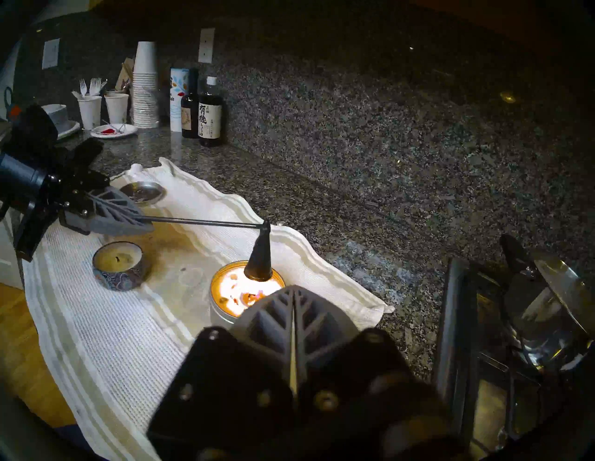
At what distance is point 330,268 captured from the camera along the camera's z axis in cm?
35.7

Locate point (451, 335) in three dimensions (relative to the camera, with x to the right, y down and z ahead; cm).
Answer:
(22.2, 15.0, 28.5)

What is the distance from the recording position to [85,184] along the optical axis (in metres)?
0.192

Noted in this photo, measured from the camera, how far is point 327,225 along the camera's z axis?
0.468m

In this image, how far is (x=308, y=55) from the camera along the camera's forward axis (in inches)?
19.55

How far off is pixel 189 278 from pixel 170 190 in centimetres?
24.5

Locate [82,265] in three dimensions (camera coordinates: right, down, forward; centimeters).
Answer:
(-27.6, 4.8, 25.2)

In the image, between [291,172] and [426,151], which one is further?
[291,172]

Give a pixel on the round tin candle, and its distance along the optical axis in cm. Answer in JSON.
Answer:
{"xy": [225, 299], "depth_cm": 22.0}

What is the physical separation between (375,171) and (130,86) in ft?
3.237

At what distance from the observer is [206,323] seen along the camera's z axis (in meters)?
0.242

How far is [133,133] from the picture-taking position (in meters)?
0.679

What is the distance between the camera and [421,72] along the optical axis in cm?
39.3

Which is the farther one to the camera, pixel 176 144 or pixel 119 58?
pixel 119 58

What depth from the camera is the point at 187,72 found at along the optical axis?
660 millimetres

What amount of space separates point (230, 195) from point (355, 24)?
45.4 centimetres

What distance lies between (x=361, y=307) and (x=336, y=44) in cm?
54.4

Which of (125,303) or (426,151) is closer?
(125,303)
